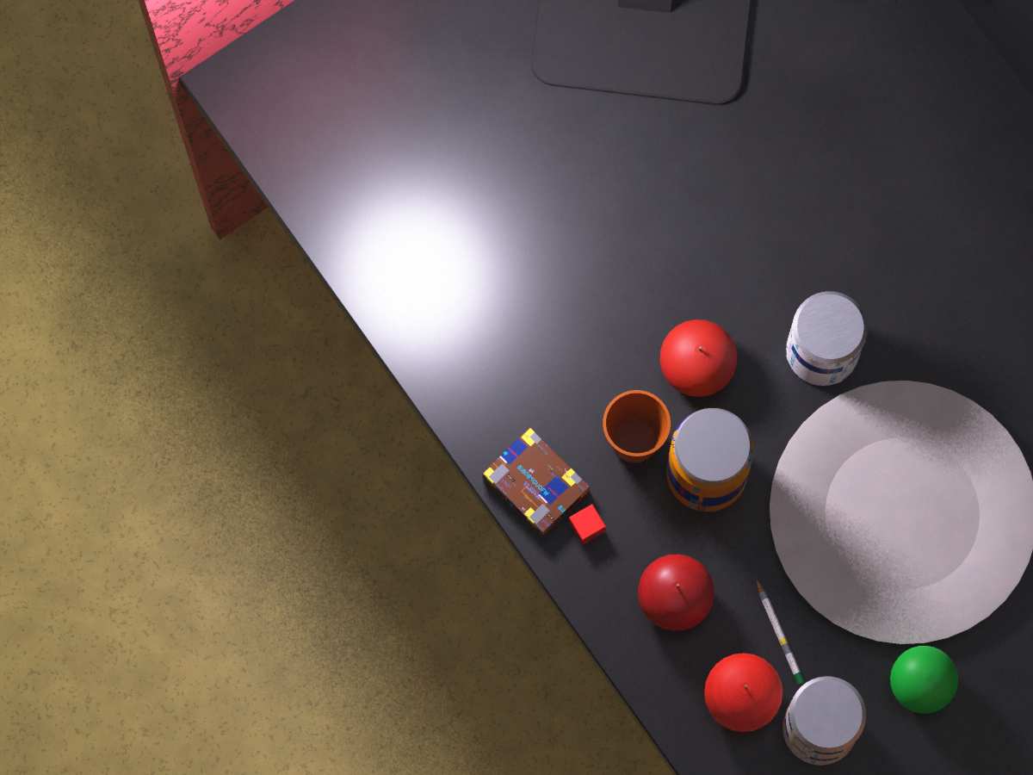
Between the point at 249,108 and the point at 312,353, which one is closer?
the point at 249,108

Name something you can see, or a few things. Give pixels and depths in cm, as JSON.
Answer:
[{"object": "cube", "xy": [587, 524], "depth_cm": 375.6}, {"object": "can", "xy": [826, 338], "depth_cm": 371.1}]

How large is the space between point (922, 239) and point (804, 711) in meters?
0.53

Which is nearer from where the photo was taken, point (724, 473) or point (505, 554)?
point (724, 473)

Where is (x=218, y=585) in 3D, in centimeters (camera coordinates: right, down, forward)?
(-35.0, 23.2, 441.2)

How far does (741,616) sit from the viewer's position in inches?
148.12

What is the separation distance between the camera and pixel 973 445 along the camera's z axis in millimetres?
3789

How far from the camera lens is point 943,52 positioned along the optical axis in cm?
389.0

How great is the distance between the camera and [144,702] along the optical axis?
14.377 ft

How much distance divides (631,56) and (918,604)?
63.9 cm

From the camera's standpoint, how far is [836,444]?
3791mm

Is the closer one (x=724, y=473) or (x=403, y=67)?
(x=724, y=473)

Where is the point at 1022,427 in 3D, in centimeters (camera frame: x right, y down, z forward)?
(51.2, 4.1, 380.4)

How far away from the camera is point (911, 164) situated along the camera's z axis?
386.4cm

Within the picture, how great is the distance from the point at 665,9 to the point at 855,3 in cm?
22.2

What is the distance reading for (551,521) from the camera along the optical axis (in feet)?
12.33

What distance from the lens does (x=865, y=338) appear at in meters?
3.71

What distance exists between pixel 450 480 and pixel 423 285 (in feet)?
2.09
